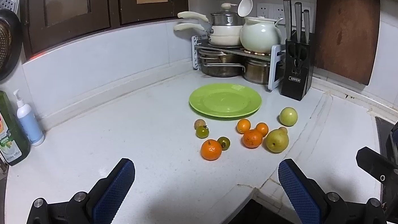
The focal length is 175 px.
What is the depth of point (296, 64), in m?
0.505
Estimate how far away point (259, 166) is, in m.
0.318
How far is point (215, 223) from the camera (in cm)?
22.1
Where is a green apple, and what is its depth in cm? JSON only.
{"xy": [288, 116], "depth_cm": 40.7}
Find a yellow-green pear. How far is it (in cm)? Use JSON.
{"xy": [277, 139], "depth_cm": 32.6}
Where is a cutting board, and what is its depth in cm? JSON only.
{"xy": [346, 28], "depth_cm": 42.9}
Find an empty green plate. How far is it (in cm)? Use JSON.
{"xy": [224, 100], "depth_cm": 54.4}
